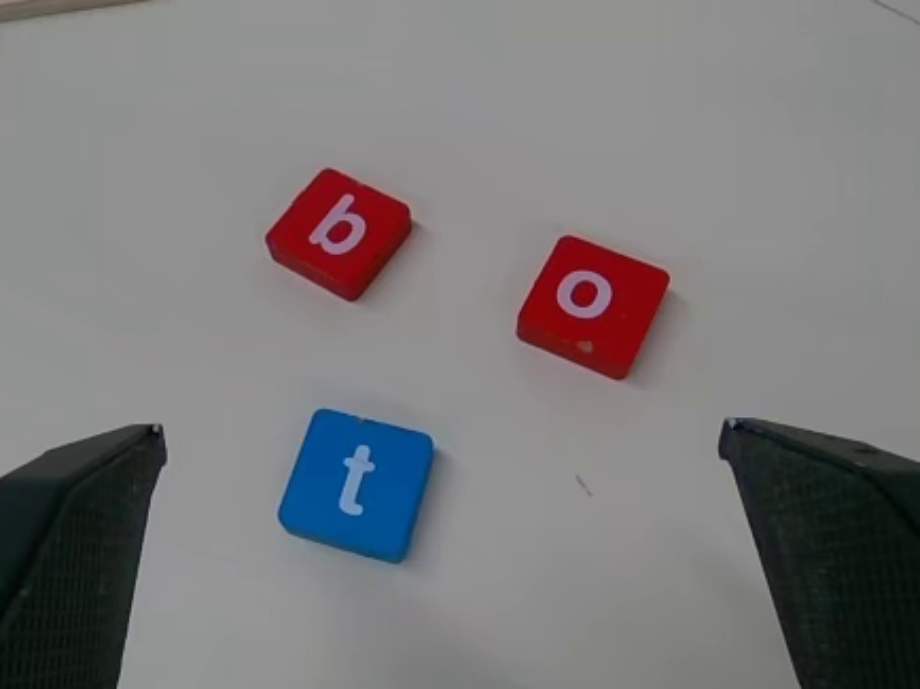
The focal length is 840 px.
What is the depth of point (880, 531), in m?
0.073
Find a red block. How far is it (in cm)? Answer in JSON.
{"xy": [590, 308], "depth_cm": 20.6}
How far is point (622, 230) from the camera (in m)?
0.219
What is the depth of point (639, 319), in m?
0.203
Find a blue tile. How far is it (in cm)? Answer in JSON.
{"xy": [359, 478], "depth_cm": 19.4}
